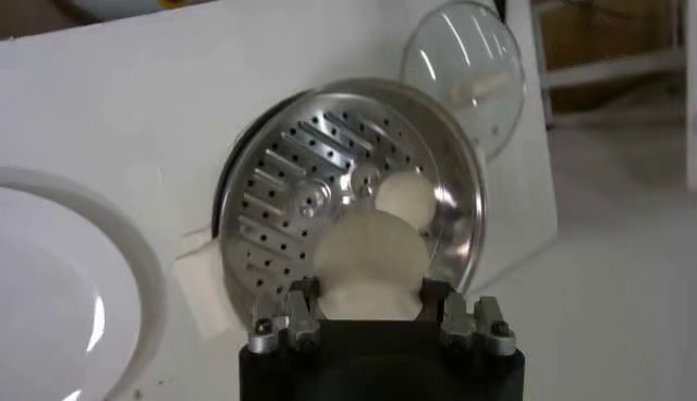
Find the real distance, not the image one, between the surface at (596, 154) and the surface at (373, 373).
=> about 1380 millimeters
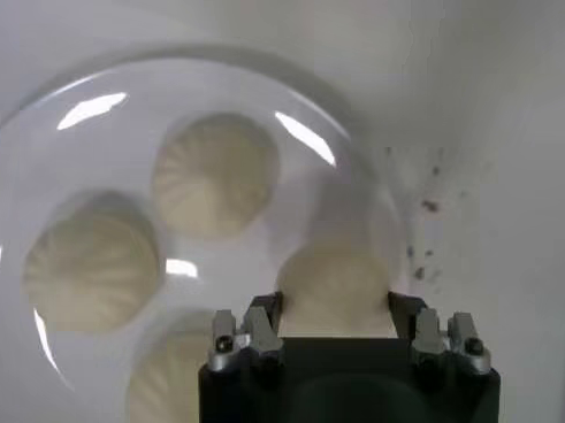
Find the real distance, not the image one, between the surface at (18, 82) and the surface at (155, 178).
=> about 118 millimeters
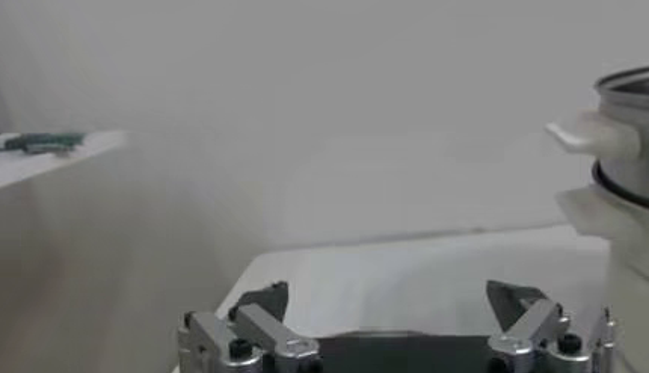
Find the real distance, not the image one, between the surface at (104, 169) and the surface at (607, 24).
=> about 717 millimeters
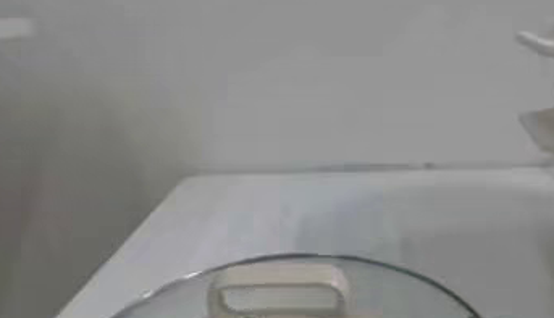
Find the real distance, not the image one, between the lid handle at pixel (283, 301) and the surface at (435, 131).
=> about 409 millimeters
